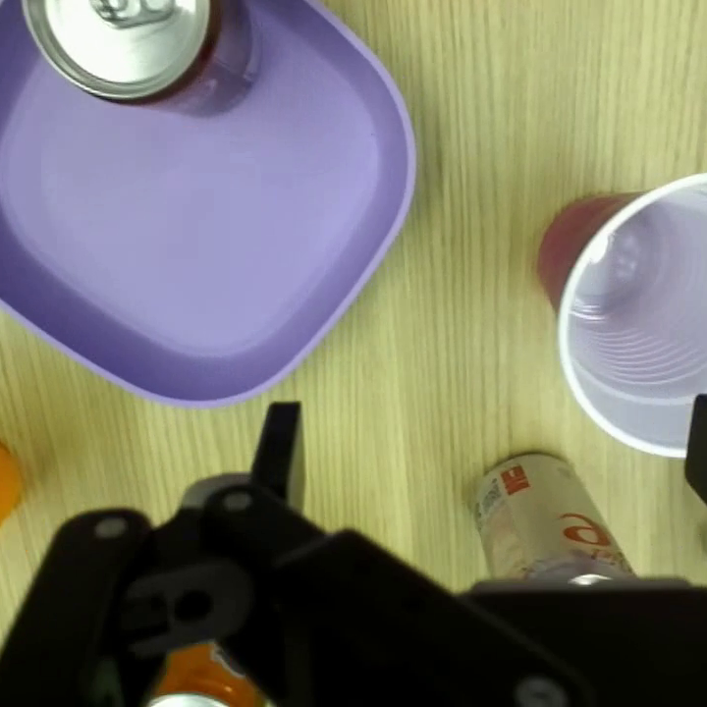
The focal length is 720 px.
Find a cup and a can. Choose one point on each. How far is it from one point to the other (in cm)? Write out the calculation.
Cup: pixel (702, 268), depth: about 30.9 cm
Can: pixel (545, 533), depth: about 31.0 cm
Gap across the image: about 13.3 cm
Depth gap = 31.0 - 30.9 = 0.1 cm
Total distance = sqrt(gap across the image^2 + depth gap^2) = sqrt(13.3^2 + 0.1^2) = 13.3 cm
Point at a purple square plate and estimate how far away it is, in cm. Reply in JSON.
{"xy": [174, 237], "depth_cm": 33.7}
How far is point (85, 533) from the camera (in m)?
0.105
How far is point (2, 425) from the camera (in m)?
0.367
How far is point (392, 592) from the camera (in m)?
0.087
